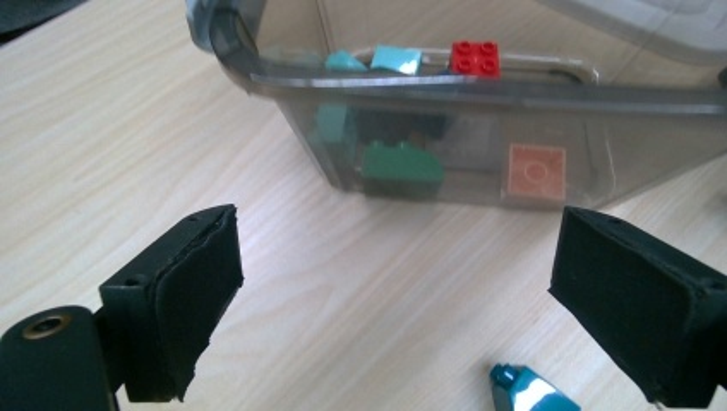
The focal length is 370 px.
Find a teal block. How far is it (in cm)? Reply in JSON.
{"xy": [525, 389], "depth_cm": 17.3}
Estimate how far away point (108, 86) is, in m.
0.305
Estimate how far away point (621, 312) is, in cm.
7.5
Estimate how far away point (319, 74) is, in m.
0.129
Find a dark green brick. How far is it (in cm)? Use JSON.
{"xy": [398, 161], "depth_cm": 19.5}
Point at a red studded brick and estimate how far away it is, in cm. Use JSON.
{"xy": [474, 57], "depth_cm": 26.2}
